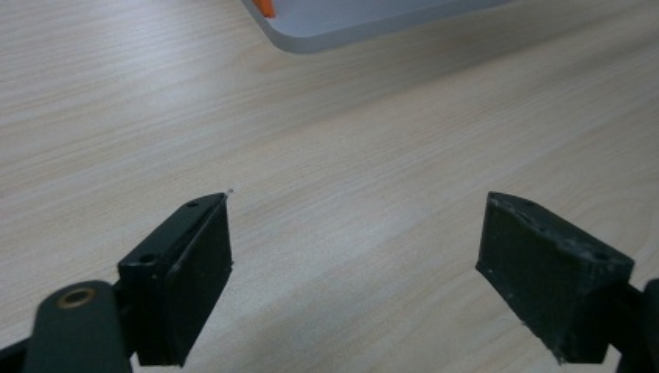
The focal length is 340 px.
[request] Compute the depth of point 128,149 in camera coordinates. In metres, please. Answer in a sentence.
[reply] In camera coordinates, point 128,149 has a depth of 0.168 m.
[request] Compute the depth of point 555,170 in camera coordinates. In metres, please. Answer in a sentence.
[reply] In camera coordinates, point 555,170 has a depth of 0.180 m.
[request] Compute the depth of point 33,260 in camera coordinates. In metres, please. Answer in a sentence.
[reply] In camera coordinates, point 33,260 has a depth of 0.132 m.
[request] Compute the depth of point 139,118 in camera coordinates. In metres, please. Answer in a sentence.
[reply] In camera coordinates, point 139,118 has a depth of 0.180 m.
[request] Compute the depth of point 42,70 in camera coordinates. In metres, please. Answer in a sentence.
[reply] In camera coordinates, point 42,70 has a depth of 0.197 m.
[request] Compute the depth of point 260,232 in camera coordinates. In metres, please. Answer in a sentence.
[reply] In camera coordinates, point 260,232 has a depth of 0.148 m.
